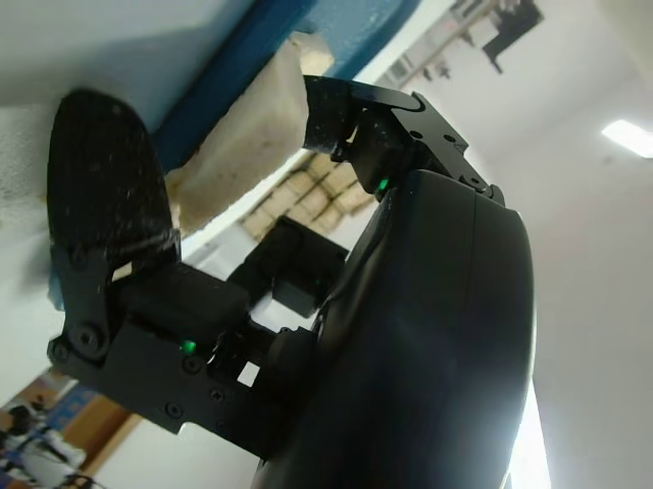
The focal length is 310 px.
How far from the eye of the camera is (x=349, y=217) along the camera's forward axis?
3.97 meters

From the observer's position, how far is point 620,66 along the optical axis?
2675 mm

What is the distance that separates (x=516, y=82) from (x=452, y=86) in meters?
0.60

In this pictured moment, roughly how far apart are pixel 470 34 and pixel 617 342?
9.772 ft

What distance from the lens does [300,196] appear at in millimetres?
3731

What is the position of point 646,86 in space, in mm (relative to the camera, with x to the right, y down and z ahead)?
(3009, -1394, 2640)

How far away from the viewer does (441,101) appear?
10.869 feet

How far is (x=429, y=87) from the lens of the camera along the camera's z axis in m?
3.29

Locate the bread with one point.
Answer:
(241,149)

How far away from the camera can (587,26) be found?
2647 mm

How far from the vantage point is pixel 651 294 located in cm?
218.3

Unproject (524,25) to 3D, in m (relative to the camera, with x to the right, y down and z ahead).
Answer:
(1.965, -2.002, 2.815)

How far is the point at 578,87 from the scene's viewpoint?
9.400 feet

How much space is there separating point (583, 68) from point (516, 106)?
0.60 metres
